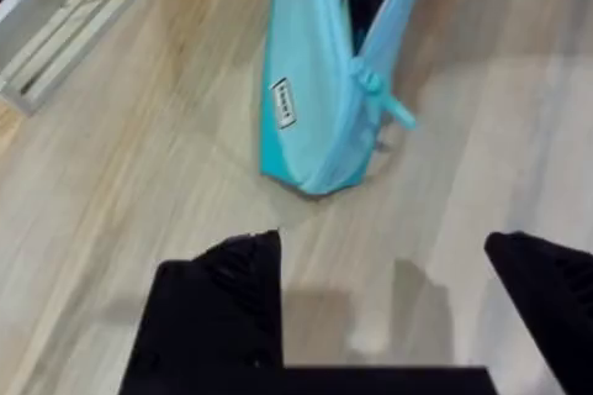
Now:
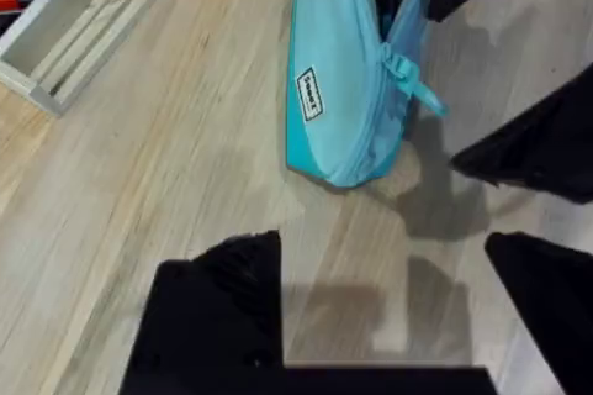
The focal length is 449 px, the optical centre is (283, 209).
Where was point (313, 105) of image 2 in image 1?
[287, 114]
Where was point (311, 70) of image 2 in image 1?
[285, 80]
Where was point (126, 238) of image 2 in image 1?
[97, 241]
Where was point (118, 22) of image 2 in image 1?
[94, 23]
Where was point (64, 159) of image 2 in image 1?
[34, 159]
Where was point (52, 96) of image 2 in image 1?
[22, 95]
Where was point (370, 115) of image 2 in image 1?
[342, 126]
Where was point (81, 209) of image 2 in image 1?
[51, 210]
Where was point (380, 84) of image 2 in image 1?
[352, 96]
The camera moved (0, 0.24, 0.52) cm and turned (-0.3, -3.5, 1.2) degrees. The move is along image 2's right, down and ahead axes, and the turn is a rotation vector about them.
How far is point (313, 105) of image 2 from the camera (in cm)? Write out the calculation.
In image 1: (287, 114)
Lens distortion: small
Corrected for the turn = (287, 114) rotated by (0.3, 3.5, -1.2) degrees = (312, 111)
Shift in y = 111 - 105 = 6 px, too small to triangulate
Depth ≈ 29.6 cm
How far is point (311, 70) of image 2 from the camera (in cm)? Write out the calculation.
In image 1: (285, 80)
Lens distortion: small
Corrected for the turn = (285, 80) rotated by (0.3, 3.5, -1.2) degrees = (310, 77)
Shift in y = 77 - 70 = 7 px, too small to triangulate
Depth ≈ 29.6 cm
